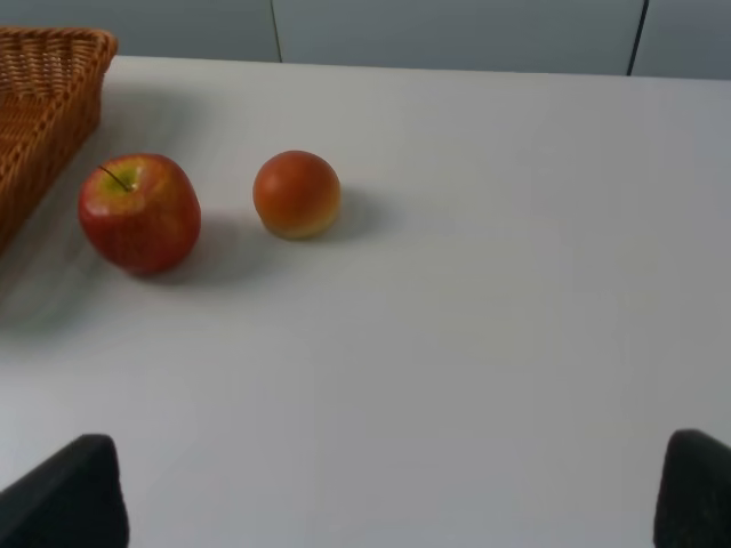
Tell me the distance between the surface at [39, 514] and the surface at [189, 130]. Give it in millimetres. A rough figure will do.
563 mm.
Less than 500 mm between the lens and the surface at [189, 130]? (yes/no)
No.
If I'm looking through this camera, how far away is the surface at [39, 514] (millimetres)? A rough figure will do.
97 mm.
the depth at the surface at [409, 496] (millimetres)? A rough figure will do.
389 mm.
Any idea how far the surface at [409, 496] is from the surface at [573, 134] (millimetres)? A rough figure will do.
353 mm.
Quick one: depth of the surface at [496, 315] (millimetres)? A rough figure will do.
469 mm.
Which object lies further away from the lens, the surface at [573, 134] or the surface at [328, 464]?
The surface at [573, 134].
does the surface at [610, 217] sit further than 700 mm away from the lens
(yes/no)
No.
